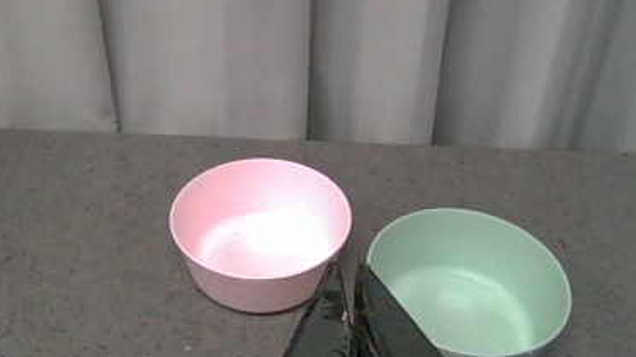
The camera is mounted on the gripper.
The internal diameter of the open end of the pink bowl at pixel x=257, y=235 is 4.5 inches.
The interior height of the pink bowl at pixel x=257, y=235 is 1.7 inches.
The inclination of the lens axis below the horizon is 36 deg.
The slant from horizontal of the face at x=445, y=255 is 68 deg.
